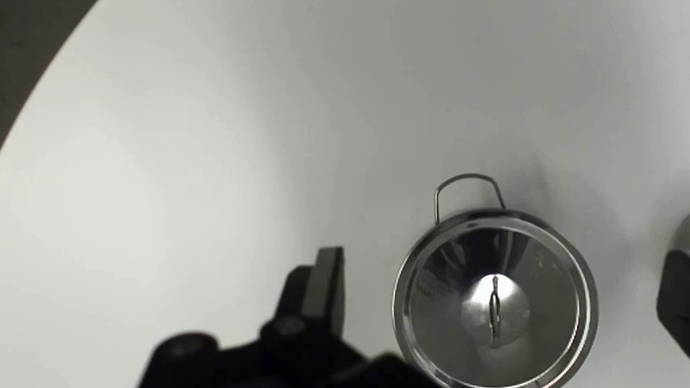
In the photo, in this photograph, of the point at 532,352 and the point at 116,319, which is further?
the point at 116,319

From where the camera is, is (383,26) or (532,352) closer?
(532,352)

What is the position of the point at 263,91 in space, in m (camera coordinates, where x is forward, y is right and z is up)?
(0.367, -0.050, 0.064)

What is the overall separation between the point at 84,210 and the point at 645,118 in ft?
1.167

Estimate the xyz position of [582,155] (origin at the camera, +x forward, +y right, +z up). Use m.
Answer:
(0.343, 0.144, 0.024)

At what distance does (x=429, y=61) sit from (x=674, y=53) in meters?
0.146

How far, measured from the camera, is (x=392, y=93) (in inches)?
14.04

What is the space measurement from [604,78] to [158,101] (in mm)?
275

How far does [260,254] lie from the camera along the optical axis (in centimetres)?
37.2

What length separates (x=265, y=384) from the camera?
11.1 centimetres

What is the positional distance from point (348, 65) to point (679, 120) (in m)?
0.203

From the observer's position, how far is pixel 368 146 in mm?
359

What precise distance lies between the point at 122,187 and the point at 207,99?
0.079 metres

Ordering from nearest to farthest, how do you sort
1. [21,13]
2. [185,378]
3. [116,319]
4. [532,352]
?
[185,378] → [532,352] → [116,319] → [21,13]

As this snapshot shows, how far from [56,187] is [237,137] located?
0.405 ft

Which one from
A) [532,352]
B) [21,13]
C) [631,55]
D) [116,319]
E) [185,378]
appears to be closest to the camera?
[185,378]

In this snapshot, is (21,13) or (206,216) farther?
(21,13)

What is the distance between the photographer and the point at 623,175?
341 mm

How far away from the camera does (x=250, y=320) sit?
375 mm

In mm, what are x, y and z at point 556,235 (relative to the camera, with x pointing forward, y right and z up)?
(283, 106, -21)

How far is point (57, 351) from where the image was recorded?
397 millimetres

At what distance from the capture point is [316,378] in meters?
0.100

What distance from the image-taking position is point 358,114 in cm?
35.9
